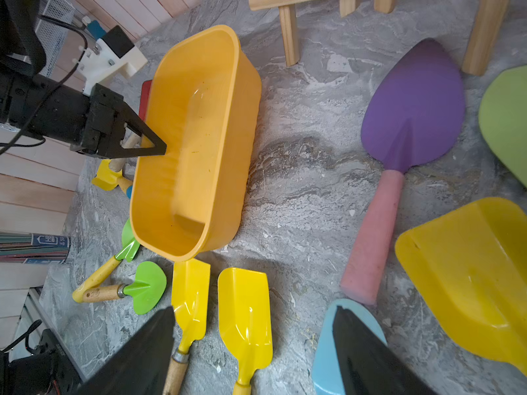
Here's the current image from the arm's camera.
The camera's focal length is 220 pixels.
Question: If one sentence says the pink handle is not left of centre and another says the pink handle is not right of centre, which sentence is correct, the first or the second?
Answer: the first

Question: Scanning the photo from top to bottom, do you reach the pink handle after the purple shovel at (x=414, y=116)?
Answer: yes

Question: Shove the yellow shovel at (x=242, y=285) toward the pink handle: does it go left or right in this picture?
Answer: right

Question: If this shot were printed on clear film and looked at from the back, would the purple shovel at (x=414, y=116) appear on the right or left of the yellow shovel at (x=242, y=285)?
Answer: left

